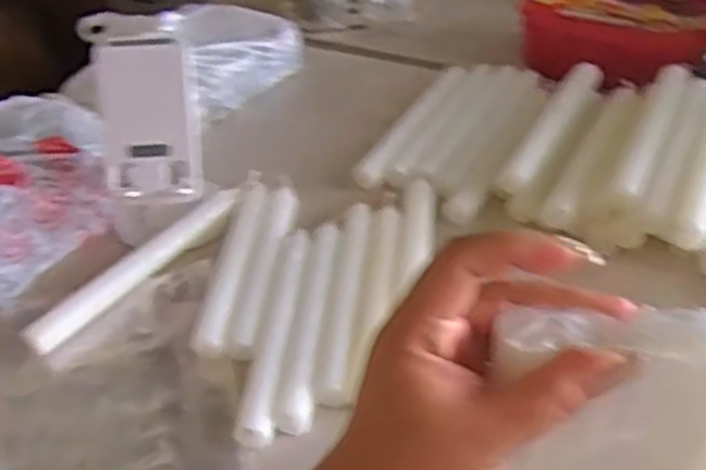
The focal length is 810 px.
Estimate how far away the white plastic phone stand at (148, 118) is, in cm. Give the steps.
Endpoints: (126, 15), (162, 199)
Real size: about 13.8 cm
Size in the image = sqrt((162 - 126)^2 + (199 - 15)^2) = 187 px
Distance = focal length * real size / size in the image = 810 * 13.8 / 187 = 59.8 cm
